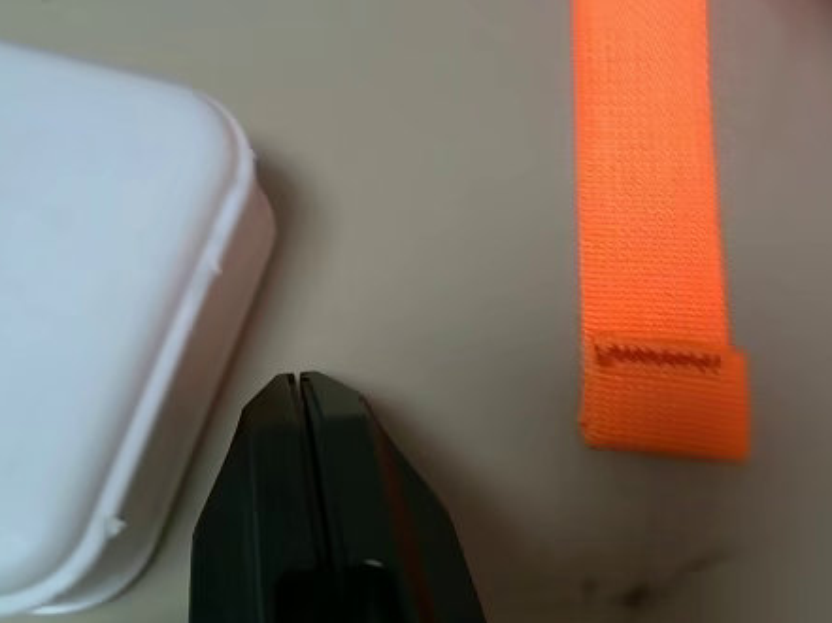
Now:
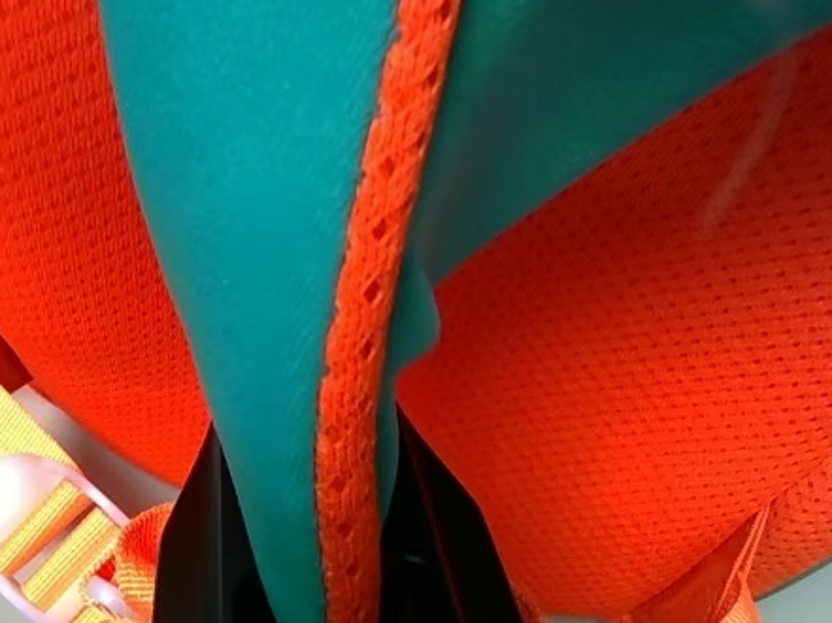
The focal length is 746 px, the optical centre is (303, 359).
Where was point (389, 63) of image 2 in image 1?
moved
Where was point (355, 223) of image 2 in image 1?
moved
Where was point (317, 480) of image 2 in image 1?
moved
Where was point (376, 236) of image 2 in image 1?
moved
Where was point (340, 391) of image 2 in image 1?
moved
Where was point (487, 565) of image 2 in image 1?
on the gripper
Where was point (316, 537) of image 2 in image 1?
moved
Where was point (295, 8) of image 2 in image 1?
out of view
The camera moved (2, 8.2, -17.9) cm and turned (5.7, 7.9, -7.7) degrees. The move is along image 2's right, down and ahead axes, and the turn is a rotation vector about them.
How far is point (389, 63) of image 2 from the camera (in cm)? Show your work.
In image 1: it moved, so can't triangulate
Estimated depth ≈ 5.6 cm
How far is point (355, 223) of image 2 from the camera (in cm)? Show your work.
In image 1: it moved, so can't triangulate
Estimated depth ≈ 6.1 cm
